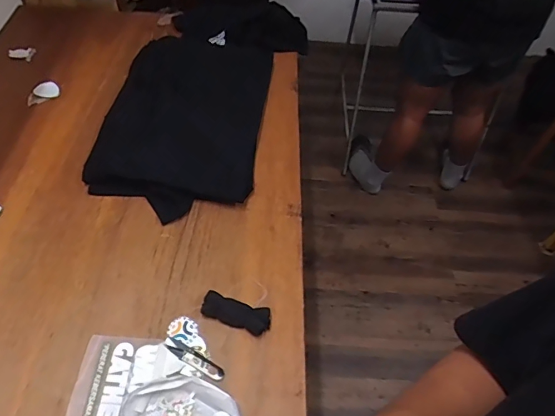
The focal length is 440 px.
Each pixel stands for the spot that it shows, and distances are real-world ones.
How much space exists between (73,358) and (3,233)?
33.2cm

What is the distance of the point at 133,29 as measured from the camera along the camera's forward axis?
1376mm

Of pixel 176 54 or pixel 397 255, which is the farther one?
pixel 397 255

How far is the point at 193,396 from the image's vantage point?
0.733 meters

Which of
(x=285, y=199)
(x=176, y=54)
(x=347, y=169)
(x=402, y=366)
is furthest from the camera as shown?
(x=347, y=169)

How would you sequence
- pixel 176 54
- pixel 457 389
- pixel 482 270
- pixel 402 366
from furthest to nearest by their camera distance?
pixel 482 270 > pixel 402 366 > pixel 176 54 > pixel 457 389

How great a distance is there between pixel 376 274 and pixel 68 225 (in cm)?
127.8

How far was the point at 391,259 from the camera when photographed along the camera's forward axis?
6.197 ft

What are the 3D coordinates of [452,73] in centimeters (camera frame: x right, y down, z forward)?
(64.6, -49.8, 161.5)

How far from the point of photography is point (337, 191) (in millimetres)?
2085

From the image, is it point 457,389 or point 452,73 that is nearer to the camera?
point 457,389

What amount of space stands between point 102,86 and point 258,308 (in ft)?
2.504

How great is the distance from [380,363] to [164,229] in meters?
1.049

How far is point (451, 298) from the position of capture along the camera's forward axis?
1.815 meters

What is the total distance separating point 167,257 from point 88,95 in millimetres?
538

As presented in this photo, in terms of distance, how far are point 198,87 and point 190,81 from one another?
3.0 cm

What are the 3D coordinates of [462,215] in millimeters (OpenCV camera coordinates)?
(880, 36, 2080)

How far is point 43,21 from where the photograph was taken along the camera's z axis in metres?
1.354

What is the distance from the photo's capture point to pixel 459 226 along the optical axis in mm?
2026

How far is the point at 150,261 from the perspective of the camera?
0.894m

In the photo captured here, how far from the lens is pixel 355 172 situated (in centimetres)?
217.9

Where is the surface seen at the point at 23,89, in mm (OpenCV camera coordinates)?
(-684, -318, 1178)

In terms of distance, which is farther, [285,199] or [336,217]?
[336,217]
